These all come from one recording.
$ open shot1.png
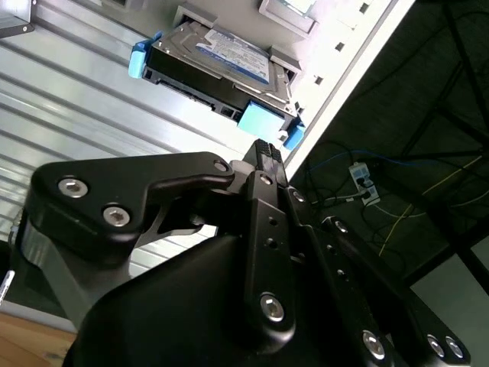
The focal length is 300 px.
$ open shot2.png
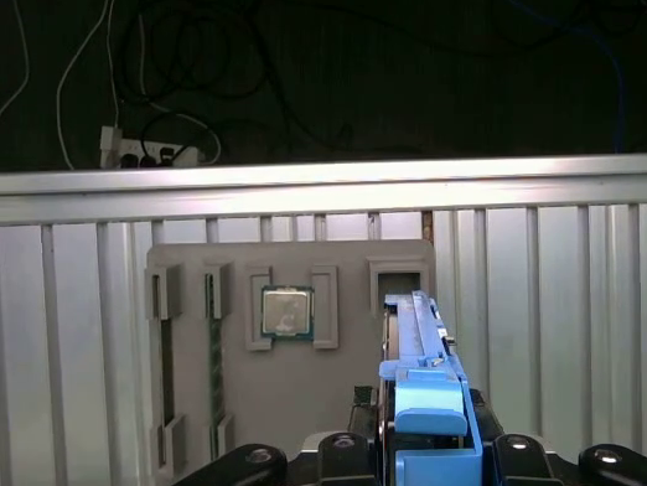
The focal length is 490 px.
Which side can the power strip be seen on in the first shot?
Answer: right
